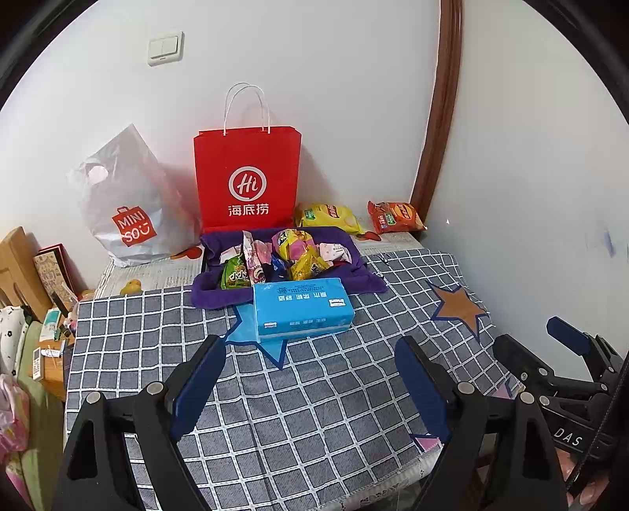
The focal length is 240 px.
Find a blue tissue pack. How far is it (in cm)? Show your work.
Location: (291, 309)
Edge pixels: (255, 312), (351, 304)
Size in pixels = sqrt((351 - 255)**2 + (312 - 304)**2) = 96 px
Real size ~ 15.3 cm
Distance = focal length * real size / size in pixels = 240 * 15.3 / 96 = 38.2 cm
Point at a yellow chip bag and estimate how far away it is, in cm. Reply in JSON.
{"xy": [319, 215], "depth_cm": 63.7}
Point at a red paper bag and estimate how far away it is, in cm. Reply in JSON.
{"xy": [247, 169], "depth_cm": 47.4}
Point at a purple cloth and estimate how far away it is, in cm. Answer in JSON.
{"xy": [357, 279], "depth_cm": 46.8}
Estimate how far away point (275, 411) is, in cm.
28.8
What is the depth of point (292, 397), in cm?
30.9
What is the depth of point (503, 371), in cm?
34.4
